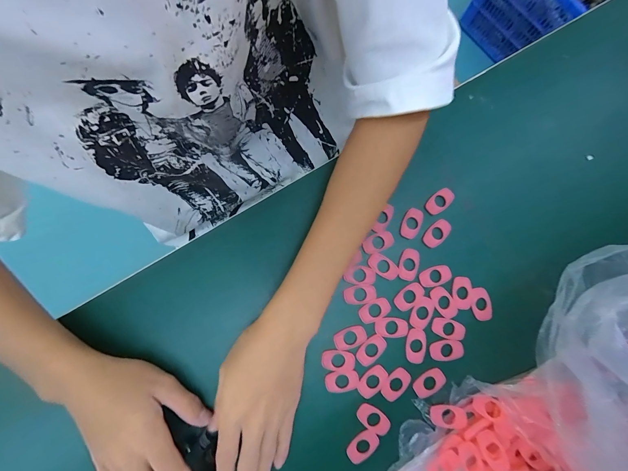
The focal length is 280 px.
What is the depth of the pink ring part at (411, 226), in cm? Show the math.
Edges: (416, 208), (405, 238)
Real size: about 3.4 cm
Apparent size = sqrt((416 - 405)^2 + (238 - 208)^2) = 32 px
Depth = focal length * real size / apparent size = 280 * 3.4 / 32 = 29.8 cm
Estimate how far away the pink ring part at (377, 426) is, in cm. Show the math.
Edges: (358, 407), (389, 430)
Real size: about 3.6 cm
Apparent size = sqrt((389 - 358)^2 + (430 - 407)^2) = 39 px
Depth = focal length * real size / apparent size = 280 * 3.6 / 39 = 25.8 cm
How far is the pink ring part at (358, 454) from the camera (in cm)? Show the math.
Edges: (375, 433), (349, 459)
Real size: about 3.5 cm
Apparent size = sqrt((375 - 349)^2 + (459 - 433)^2) = 37 px
Depth = focal length * real size / apparent size = 280 * 3.5 / 37 = 26.5 cm
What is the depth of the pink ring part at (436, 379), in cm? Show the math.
Edges: (415, 392), (443, 373)
Real size: about 3.3 cm
Apparent size = sqrt((443 - 415)^2 + (392 - 373)^2) = 34 px
Depth = focal length * real size / apparent size = 280 * 3.3 / 34 = 27.2 cm
